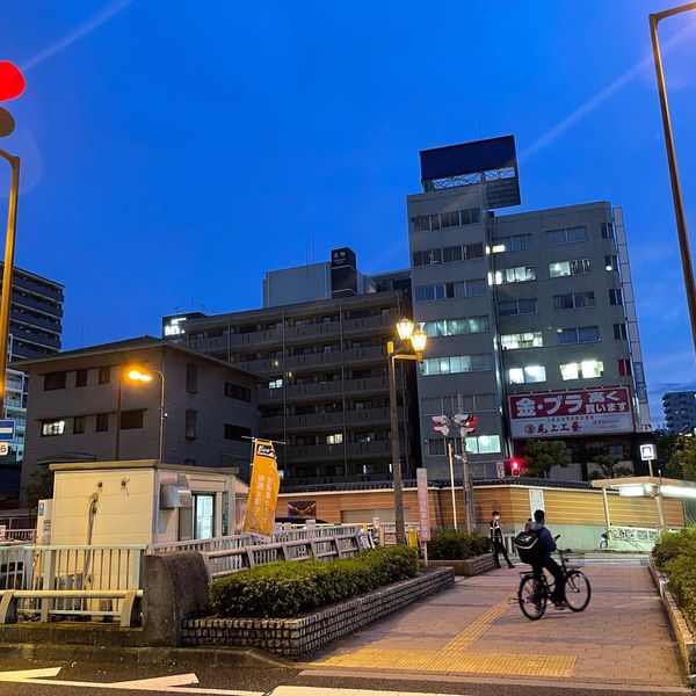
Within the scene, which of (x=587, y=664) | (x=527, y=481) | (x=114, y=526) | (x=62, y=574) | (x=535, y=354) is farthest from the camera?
(x=535, y=354)

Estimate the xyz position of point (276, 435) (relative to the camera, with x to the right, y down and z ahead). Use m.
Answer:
(-5.95, 7.30, 56.53)

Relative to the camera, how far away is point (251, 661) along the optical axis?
313 inches

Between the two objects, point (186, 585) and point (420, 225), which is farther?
point (420, 225)

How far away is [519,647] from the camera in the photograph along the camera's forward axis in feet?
28.3

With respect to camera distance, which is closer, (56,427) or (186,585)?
(186,585)

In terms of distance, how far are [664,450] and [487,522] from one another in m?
35.5

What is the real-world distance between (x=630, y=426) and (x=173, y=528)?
42923 millimetres

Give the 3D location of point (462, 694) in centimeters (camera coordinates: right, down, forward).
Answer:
(113, 343, 671)

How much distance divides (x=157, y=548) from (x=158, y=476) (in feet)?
8.06

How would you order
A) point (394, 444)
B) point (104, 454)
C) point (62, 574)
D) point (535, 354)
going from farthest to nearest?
1. point (535, 354)
2. point (104, 454)
3. point (394, 444)
4. point (62, 574)

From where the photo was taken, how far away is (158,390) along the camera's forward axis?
43.8m

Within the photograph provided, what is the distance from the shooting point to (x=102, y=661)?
8.43 meters

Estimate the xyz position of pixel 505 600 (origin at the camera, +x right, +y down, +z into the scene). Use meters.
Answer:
(3.02, 4.85, 13.02)

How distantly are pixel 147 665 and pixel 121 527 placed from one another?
3.49 m

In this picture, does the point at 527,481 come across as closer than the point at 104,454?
Yes

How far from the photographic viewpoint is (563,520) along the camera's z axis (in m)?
30.8

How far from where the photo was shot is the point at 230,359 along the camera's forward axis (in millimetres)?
60250

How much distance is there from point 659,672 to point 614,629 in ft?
8.36

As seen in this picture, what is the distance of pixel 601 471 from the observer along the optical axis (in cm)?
4847

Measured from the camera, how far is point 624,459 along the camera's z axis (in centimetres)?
4875

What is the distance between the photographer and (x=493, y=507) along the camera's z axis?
96.0 feet

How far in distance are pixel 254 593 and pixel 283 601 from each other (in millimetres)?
380
